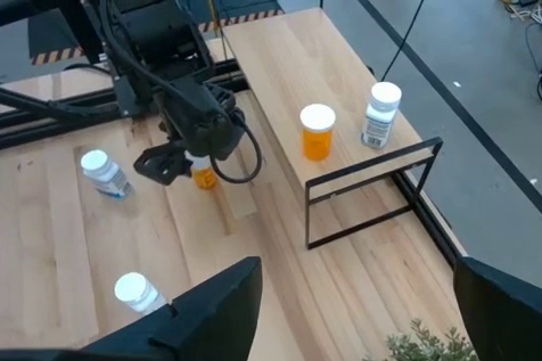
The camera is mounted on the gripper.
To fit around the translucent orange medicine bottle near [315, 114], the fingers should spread 36 mm.
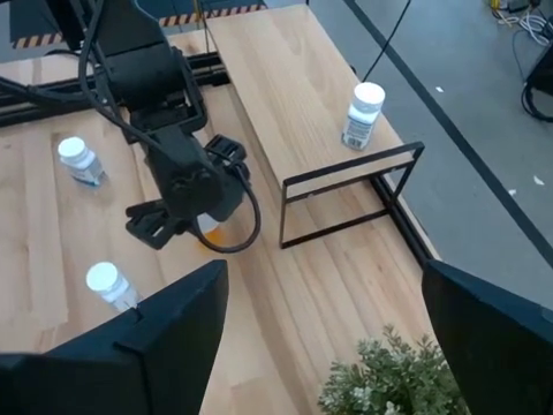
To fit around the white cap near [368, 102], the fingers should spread 38 mm.
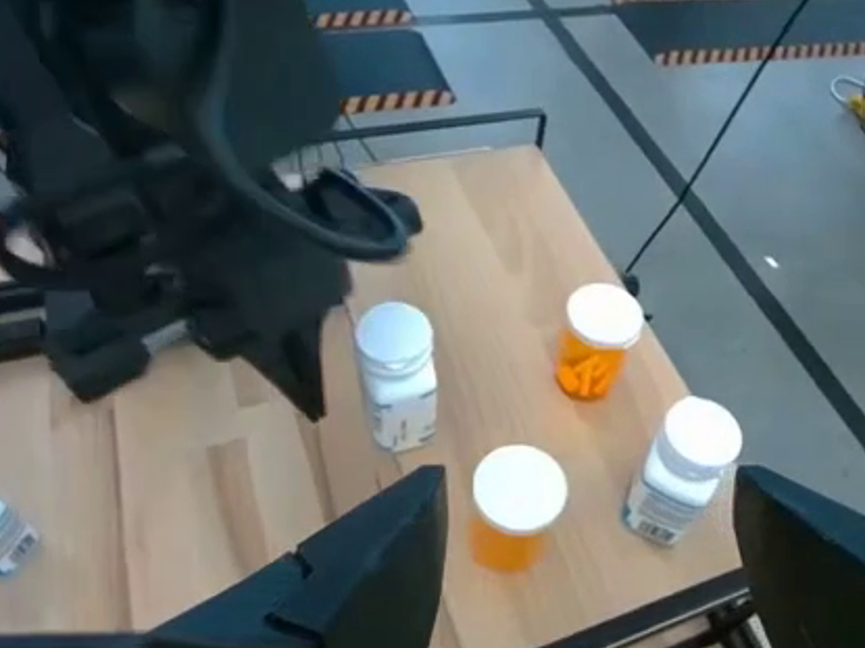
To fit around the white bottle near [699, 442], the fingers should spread 38 mm.
